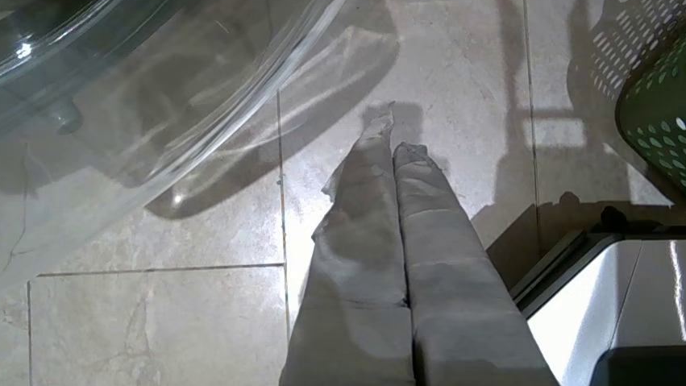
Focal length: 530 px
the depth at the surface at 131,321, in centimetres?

69.2 cm

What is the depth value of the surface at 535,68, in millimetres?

702 mm

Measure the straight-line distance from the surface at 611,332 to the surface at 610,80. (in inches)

15.7 in

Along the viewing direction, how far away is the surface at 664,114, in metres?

0.573 m

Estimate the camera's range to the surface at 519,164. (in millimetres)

698 mm

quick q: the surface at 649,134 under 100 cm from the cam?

yes

